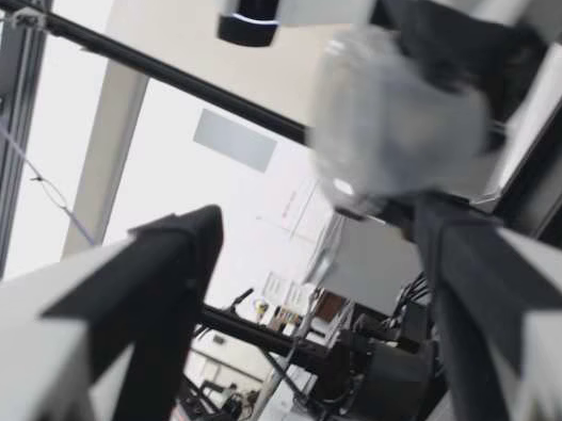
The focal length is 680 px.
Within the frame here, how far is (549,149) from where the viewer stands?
31.96 inches

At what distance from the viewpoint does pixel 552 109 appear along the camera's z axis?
836 millimetres

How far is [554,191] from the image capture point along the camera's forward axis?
738mm

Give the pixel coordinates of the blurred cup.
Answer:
(400, 127)

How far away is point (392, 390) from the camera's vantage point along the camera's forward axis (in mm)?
792

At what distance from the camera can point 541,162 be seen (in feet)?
2.701

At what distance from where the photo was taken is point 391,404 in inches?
31.17

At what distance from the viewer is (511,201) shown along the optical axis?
859 millimetres
